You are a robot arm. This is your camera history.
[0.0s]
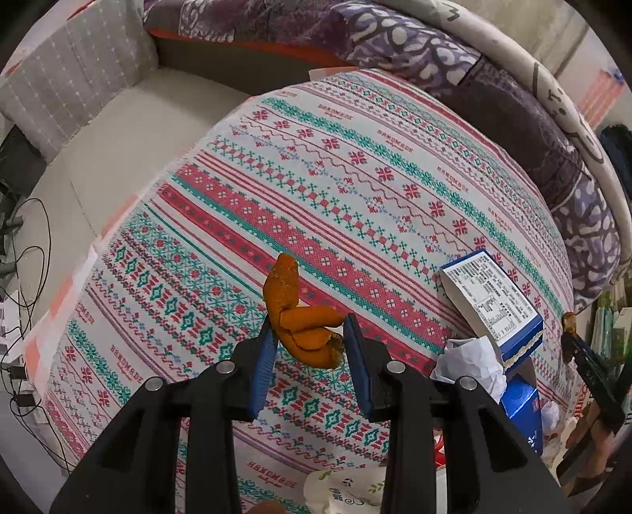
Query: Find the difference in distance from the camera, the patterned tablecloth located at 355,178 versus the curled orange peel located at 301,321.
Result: 11.5 cm
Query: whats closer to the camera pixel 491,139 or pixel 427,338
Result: Pixel 427,338
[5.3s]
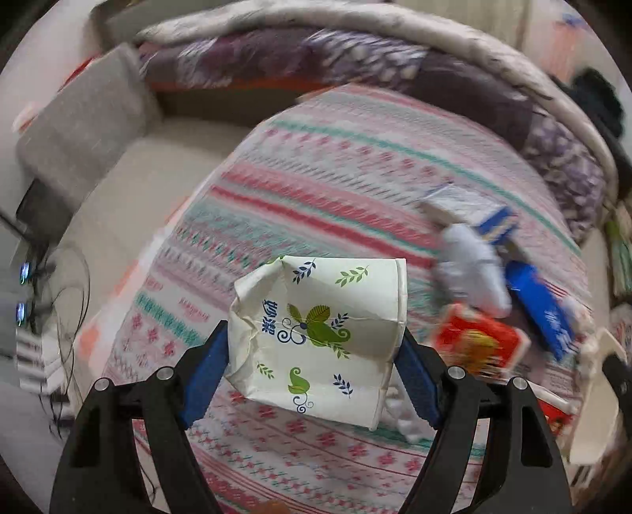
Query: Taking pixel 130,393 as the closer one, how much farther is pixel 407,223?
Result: 19.2 cm
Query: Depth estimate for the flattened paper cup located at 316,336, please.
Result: 10.3 cm
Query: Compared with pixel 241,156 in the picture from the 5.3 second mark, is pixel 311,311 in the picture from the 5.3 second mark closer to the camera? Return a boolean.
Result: True
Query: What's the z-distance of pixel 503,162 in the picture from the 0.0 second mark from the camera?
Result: 27.1 cm
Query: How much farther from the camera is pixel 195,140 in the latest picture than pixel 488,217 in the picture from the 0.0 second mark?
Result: 56.0 cm
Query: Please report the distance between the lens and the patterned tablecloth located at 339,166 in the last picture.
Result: 28.8 cm
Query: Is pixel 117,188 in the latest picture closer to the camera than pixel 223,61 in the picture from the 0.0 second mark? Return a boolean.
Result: False
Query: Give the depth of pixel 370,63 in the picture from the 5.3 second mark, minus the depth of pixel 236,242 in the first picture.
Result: 17.0 cm
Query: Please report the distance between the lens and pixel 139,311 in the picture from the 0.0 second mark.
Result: 17.1 cm
